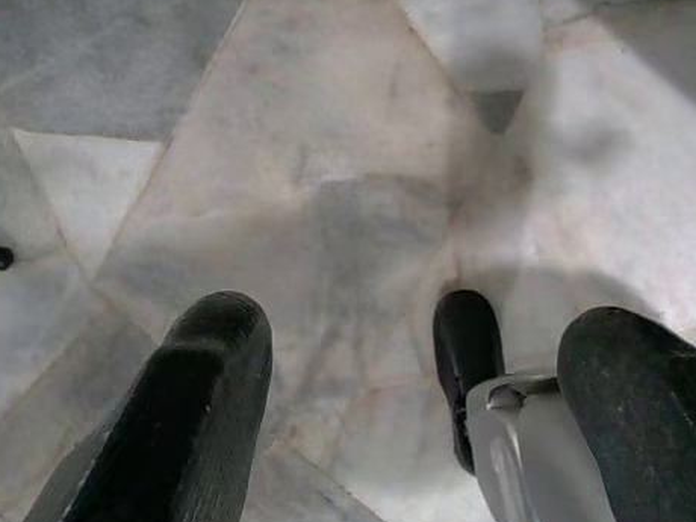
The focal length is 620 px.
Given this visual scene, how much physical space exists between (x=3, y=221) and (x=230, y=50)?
0.315 metres

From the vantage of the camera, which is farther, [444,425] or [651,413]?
[444,425]

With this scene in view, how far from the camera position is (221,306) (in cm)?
10.4

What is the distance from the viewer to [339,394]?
0.662 metres

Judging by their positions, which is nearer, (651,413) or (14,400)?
(651,413)

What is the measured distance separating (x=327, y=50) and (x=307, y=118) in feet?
0.252

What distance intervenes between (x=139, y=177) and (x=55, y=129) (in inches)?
4.34

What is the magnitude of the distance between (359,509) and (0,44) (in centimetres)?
64.7

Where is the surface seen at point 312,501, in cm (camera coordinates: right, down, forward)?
(-3.8, 26.0, 66.1)

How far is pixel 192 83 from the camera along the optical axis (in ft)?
2.244

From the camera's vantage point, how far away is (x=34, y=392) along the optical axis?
69.6cm

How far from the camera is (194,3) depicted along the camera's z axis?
685mm

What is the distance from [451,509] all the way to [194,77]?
54.4 centimetres

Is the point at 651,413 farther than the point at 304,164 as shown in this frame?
No

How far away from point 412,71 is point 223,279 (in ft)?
0.998

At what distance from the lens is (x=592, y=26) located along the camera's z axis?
0.649m

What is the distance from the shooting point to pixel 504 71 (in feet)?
2.152

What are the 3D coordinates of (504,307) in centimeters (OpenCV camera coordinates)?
(16.8, 5.0, 65.1)

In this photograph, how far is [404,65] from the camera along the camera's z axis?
66.5 centimetres

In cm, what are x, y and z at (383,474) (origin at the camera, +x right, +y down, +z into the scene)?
(3.9, 22.9, 65.4)

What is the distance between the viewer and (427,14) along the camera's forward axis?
0.664 metres
